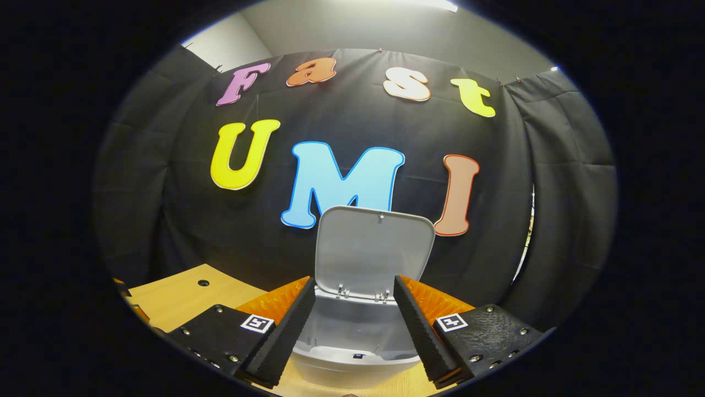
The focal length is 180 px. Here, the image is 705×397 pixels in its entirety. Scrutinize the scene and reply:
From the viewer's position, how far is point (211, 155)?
506 millimetres

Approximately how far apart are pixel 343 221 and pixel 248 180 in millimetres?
431

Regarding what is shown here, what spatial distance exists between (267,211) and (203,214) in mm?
350

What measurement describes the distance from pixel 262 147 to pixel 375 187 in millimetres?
405

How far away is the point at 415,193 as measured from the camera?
1.621 ft

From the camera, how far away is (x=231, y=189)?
52.2 cm

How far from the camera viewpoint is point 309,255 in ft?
1.731

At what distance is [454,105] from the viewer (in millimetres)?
482

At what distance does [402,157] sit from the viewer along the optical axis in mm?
481

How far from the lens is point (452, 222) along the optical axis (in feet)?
1.666

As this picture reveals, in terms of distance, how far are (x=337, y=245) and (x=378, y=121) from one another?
45.1 centimetres

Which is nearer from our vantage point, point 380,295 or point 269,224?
point 380,295

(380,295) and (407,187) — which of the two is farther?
(407,187)

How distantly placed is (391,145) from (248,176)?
47.3cm

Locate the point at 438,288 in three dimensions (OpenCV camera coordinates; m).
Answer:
(0.331, 0.369, 0.549)

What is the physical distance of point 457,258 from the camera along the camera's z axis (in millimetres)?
530

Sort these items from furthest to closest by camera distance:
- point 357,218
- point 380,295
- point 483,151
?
1. point 483,151
2. point 380,295
3. point 357,218

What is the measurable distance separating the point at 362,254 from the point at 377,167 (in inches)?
11.96

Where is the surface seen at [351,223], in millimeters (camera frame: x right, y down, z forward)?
(-3, 31, 254)

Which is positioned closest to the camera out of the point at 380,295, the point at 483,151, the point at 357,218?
the point at 357,218

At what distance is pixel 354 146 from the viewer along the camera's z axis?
1.634ft

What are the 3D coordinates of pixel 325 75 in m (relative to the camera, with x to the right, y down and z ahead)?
(-0.111, -0.586, 0.512)

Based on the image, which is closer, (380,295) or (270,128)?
(380,295)
